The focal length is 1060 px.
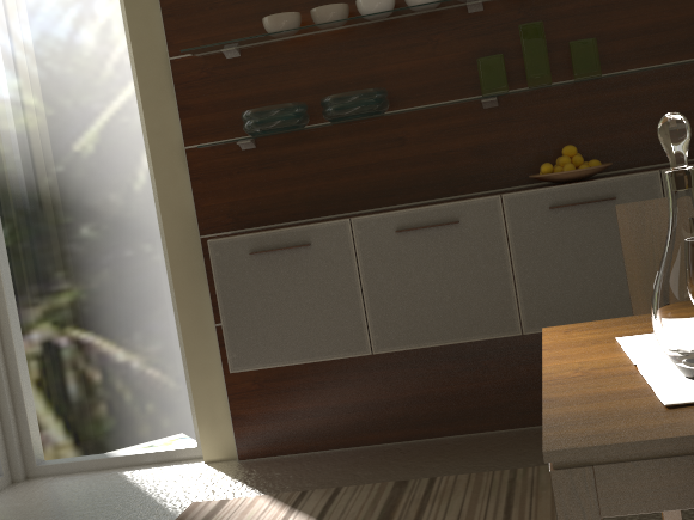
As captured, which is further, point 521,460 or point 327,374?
point 327,374

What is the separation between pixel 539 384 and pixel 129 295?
1953 mm

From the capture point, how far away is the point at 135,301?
5.05 metres

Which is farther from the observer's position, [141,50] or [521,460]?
[141,50]

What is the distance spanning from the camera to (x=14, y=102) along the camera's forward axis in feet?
16.6

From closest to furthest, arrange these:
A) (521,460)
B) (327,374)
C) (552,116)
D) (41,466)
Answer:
(521,460) → (552,116) → (327,374) → (41,466)

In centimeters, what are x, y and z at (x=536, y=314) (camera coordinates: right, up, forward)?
(75, -22, 422)

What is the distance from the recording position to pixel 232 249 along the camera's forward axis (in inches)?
174

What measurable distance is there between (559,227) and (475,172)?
21.1 inches

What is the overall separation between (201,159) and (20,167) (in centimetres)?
97

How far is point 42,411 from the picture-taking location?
520cm

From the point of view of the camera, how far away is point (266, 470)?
464 centimetres

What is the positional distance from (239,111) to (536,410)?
6.05ft

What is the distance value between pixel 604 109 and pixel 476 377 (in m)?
1.27

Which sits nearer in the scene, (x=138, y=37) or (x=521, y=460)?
(x=521, y=460)

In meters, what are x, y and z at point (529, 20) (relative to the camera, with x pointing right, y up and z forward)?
(0.77, 1.01, 4.43)

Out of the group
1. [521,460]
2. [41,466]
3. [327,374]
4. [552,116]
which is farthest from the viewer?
[41,466]

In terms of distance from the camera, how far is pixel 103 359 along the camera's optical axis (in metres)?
5.11

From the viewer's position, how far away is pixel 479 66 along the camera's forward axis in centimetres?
429

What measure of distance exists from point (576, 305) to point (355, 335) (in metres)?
0.89

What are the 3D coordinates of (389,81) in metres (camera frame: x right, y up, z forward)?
(0.18, 0.77, 4.56)

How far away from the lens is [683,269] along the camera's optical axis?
1.67 metres

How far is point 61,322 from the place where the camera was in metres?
5.13
